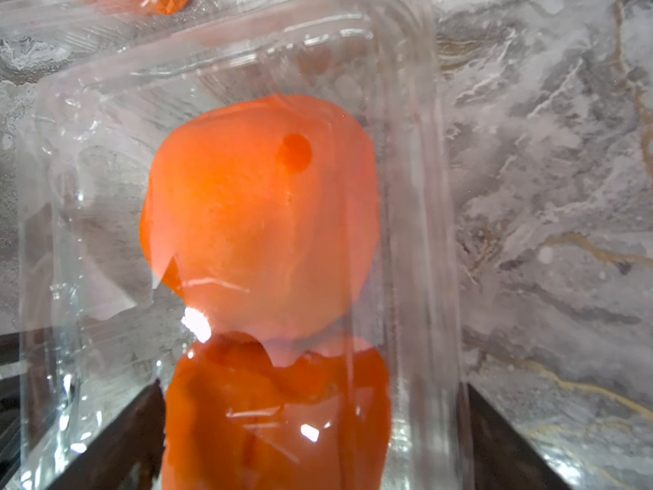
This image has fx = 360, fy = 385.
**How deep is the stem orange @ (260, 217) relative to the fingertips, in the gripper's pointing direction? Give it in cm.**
Something like 2 cm.

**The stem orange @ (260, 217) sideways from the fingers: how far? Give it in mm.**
About 12 mm to the left.

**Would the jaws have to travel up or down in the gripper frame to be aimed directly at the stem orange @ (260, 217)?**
You'd move up.

